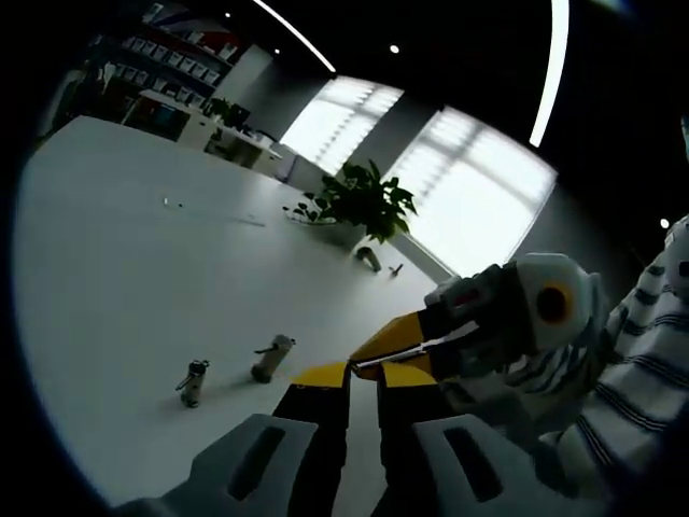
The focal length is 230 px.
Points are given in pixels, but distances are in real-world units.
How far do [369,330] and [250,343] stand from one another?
287 mm

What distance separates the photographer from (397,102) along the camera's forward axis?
8.705ft

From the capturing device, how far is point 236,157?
9.628ft

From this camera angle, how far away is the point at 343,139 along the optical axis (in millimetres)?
3096

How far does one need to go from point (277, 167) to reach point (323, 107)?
152.2 centimetres

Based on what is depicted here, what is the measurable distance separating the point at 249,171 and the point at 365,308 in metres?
0.886

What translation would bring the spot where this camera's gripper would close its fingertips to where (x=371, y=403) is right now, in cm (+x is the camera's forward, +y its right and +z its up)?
(17.6, 1.4, -14.8)

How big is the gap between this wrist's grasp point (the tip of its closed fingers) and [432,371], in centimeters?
4.5

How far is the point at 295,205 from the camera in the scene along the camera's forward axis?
1.003 meters

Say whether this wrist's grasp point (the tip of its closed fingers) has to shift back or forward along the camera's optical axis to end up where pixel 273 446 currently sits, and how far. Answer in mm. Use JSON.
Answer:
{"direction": "back", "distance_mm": 68}

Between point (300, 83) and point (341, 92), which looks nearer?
point (341, 92)

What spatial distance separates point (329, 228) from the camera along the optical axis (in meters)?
1.033

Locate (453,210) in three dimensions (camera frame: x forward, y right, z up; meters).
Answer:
(2.369, 1.056, 0.594)

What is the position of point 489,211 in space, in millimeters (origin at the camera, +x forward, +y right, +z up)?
(2194, 1432, 573)

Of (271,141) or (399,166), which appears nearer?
(399,166)

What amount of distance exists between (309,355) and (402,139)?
295.5 cm

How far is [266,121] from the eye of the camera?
3.947 metres

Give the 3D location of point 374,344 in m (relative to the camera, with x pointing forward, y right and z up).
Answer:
(0.131, 0.009, -0.048)

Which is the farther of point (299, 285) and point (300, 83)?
point (300, 83)

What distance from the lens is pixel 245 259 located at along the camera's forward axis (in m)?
0.393

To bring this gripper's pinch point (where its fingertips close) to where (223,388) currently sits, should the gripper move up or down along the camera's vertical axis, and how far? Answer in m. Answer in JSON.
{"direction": "down", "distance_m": 0.067}

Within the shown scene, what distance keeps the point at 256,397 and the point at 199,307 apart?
133 mm

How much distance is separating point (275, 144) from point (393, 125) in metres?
2.337

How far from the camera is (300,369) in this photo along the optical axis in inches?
10.63

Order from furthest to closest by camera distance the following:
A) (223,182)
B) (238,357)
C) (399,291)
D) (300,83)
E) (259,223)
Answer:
(300,83) → (399,291) → (223,182) → (259,223) → (238,357)

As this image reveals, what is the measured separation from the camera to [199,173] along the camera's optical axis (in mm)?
544

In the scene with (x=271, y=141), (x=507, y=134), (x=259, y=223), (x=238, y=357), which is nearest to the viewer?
(x=238, y=357)
